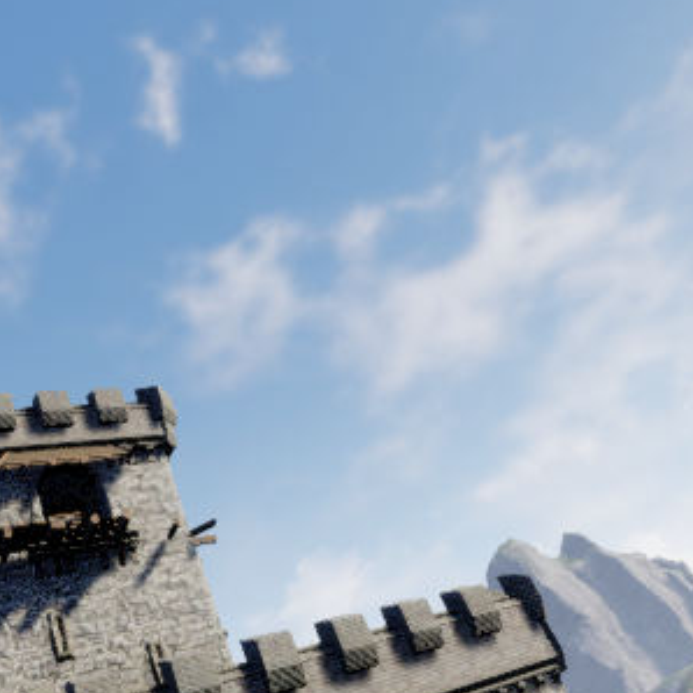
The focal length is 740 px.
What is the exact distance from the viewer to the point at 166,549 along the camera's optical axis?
103ft

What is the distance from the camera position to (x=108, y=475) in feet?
108

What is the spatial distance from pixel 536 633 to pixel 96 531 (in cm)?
1849

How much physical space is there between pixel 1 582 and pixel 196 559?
816cm

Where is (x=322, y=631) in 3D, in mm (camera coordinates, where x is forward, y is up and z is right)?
(25749, -10608, -956)

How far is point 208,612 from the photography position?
3017 centimetres

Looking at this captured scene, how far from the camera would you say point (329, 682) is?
24.1 metres

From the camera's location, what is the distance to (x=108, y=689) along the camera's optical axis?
20442mm

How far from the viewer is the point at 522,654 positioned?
28372mm

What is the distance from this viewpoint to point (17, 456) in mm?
30849

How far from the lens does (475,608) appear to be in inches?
1116

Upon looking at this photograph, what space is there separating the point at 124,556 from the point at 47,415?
7.58 meters

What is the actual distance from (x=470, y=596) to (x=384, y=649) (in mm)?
4562

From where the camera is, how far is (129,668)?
2713 cm

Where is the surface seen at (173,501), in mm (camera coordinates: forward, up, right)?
(33356, -7615, -8151)

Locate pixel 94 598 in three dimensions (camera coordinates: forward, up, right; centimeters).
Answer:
(2849, -1060, -1033)

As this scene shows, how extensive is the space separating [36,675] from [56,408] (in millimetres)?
12070

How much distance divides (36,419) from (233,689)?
16.5m
